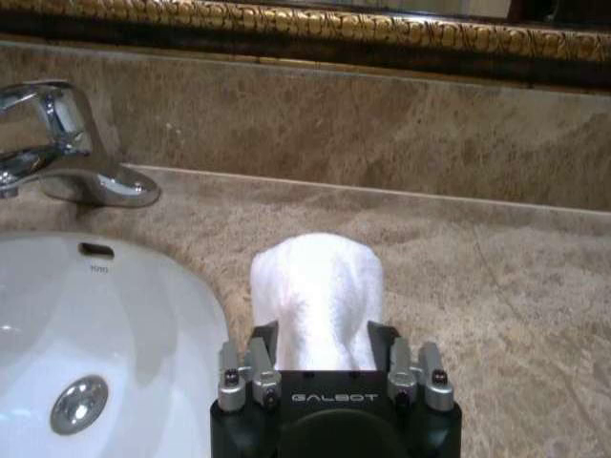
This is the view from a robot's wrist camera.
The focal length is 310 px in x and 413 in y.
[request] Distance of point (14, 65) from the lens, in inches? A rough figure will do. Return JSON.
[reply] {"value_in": 13}
